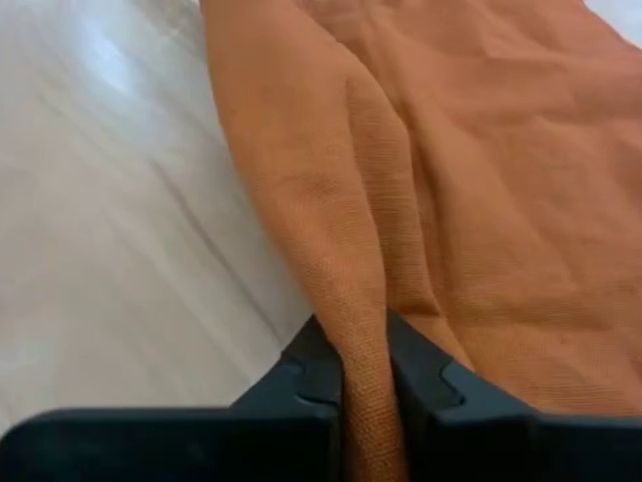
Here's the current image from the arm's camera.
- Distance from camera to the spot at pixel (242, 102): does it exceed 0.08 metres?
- yes
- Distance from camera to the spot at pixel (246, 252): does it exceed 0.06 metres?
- yes
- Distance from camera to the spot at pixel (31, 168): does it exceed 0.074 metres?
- yes
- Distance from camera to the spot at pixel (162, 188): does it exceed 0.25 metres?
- no
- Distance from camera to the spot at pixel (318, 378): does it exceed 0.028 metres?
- yes
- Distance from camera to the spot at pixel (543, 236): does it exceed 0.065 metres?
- yes
